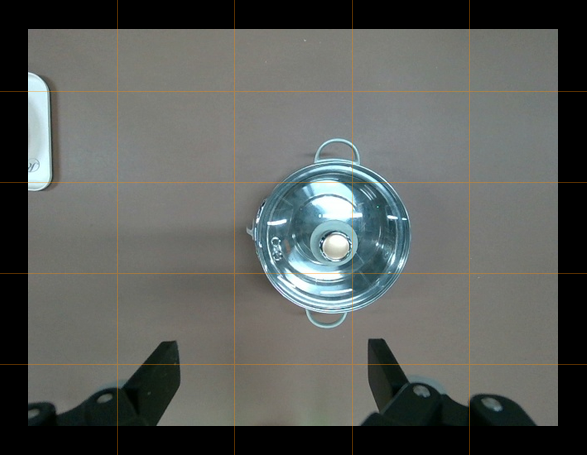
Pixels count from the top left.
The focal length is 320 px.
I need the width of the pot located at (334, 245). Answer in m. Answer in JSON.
{"value_m": 0.243}
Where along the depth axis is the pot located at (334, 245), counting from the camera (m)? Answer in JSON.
{"value_m": 0.452}
